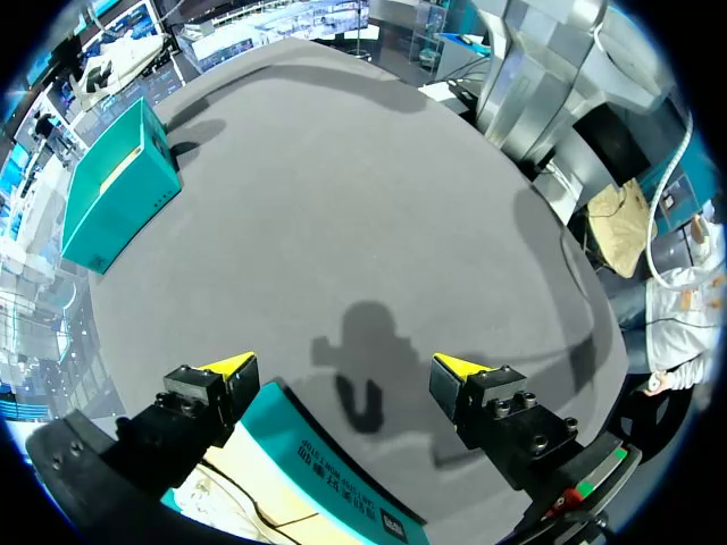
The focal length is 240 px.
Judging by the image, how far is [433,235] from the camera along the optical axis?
357 mm

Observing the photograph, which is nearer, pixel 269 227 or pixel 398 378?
pixel 398 378

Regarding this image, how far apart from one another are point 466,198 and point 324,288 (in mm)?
287

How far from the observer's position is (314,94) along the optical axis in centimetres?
45.4

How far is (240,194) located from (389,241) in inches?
10.49

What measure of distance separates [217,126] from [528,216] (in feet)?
2.343

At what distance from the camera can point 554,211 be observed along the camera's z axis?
15.18 inches

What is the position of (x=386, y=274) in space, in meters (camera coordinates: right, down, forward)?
(0.043, 0.003, 0.337)

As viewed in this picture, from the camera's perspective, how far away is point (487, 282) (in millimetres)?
338

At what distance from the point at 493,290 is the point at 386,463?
308mm

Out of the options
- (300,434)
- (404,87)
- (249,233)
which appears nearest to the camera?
(300,434)

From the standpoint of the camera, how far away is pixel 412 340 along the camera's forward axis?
31.3cm

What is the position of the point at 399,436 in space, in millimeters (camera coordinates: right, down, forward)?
(59, 228, 273)

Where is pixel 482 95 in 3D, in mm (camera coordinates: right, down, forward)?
(466, -653, 620)

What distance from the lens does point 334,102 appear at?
444 mm

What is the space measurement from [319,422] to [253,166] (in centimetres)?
43.9

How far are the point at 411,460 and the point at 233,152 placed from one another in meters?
0.625

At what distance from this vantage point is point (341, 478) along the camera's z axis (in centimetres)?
20.6

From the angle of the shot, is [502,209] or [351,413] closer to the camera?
[351,413]

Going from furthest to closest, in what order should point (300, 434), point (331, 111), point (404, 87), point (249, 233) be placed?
point (404, 87), point (331, 111), point (249, 233), point (300, 434)

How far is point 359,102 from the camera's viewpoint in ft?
1.462

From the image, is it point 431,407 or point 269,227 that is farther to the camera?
point 269,227

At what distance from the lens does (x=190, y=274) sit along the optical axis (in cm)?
32.8
